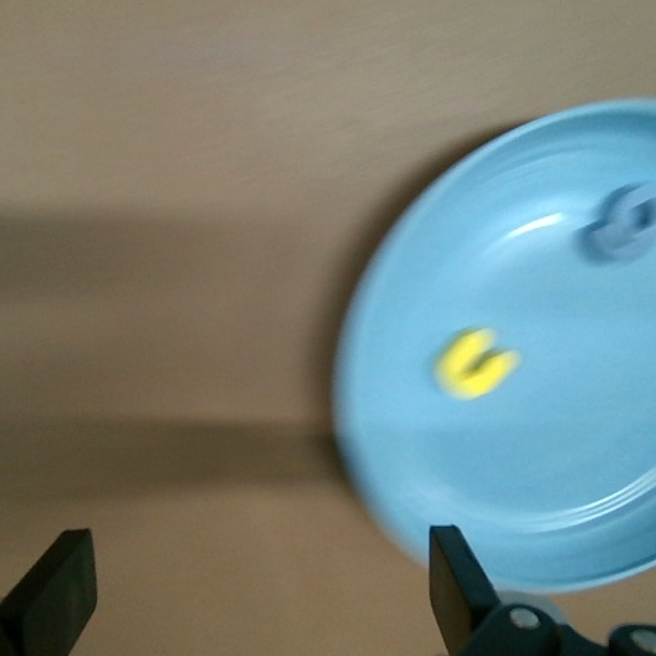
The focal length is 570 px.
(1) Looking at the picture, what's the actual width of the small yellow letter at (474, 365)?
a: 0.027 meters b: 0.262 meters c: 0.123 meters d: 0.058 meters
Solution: a
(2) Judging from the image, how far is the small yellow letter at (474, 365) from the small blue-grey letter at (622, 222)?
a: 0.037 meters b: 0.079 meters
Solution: b
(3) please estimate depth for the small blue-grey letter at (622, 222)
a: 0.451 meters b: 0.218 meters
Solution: b
